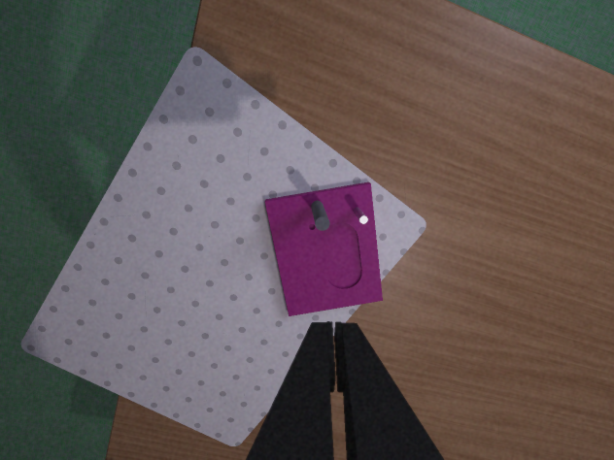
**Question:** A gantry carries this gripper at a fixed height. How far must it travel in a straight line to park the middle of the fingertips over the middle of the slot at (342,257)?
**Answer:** 6.1 centimetres

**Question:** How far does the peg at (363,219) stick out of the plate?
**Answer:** 3.2 centimetres

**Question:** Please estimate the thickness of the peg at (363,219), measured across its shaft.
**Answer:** 0.7 centimetres

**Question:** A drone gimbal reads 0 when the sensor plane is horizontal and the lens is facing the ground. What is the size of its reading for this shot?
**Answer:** 18°

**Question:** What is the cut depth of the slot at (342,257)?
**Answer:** 0.3 centimetres

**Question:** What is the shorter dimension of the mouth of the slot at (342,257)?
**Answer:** 3.7 centimetres

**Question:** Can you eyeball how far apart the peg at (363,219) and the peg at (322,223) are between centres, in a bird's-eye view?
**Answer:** 3.9 centimetres

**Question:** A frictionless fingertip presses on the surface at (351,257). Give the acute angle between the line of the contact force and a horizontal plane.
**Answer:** 90°

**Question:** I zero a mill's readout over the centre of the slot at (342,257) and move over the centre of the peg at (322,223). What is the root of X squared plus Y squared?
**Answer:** 6.0 centimetres

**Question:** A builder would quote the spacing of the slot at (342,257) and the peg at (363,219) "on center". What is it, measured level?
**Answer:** 5.0 centimetres

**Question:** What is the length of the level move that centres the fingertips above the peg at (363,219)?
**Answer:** 4.7 centimetres

